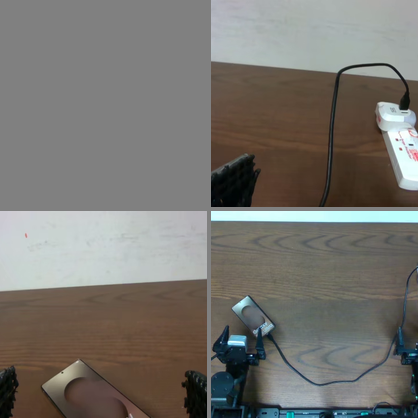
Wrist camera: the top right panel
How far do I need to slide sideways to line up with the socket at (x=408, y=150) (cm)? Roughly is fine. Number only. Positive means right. 11
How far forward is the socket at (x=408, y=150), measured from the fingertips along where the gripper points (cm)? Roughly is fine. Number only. 18
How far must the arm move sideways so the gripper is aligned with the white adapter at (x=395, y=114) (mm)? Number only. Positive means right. 95
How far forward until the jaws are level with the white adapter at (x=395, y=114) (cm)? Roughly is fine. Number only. 23
